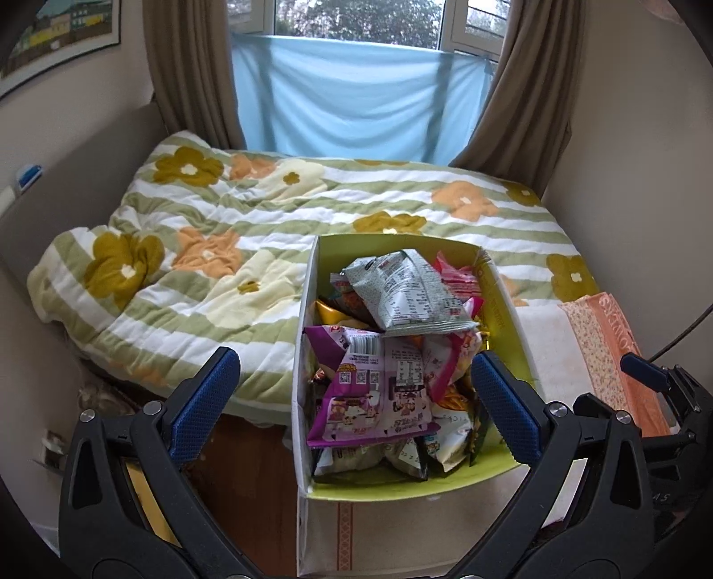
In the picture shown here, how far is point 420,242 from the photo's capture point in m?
0.38

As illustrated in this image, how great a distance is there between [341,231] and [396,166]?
1.614ft

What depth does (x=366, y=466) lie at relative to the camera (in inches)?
9.02

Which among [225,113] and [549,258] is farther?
[225,113]

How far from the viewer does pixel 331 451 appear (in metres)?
0.22

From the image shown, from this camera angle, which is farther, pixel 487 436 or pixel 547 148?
pixel 547 148

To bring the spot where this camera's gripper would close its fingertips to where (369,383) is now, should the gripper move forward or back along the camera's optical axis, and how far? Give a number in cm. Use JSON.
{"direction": "forward", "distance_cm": 8.8}

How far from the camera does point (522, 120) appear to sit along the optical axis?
3.444 feet

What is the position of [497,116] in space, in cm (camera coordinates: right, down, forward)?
(68.8, -75.3, 103.8)

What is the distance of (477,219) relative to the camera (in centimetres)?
96.5

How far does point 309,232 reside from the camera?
85.0 centimetres

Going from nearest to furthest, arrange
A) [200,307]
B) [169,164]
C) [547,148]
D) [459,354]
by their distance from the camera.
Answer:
[459,354] < [200,307] < [169,164] < [547,148]

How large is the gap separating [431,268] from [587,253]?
121.0 cm

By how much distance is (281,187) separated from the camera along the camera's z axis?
98.5 cm

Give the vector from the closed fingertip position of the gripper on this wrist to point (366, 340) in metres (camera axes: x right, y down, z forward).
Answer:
(0.010, 0.023, 0.101)

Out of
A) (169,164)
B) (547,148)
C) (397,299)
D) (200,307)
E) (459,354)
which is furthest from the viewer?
(547,148)

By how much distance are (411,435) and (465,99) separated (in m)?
1.56

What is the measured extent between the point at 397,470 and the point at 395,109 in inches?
58.98

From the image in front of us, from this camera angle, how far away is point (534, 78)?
0.87 m

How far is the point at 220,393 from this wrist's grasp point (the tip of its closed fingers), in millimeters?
67

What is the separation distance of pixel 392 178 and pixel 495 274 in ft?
2.77

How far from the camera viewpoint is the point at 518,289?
738 millimetres

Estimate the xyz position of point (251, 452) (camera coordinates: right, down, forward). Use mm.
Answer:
(-389, 669, 808)

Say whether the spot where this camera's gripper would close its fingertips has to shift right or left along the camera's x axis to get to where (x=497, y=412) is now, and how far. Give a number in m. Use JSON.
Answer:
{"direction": "right", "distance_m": 0.054}

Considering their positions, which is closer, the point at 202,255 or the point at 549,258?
the point at 202,255

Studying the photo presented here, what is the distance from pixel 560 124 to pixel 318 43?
129.0 cm

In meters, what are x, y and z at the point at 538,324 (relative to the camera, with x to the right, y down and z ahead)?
(0.348, 0.099, 0.434)
